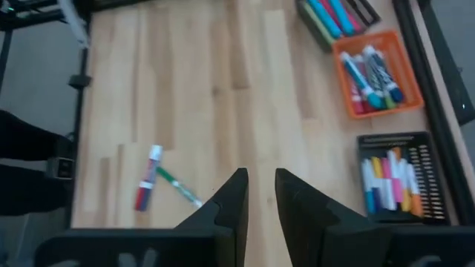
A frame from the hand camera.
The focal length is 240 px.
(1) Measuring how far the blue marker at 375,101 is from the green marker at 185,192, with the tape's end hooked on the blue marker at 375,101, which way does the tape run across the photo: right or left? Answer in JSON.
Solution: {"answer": "left"}
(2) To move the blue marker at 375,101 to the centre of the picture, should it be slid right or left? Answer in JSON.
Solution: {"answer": "left"}
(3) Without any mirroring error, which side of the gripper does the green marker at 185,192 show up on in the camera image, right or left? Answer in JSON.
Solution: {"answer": "left"}
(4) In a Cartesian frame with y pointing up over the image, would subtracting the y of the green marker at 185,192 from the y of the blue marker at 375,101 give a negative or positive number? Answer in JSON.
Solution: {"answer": "positive"}
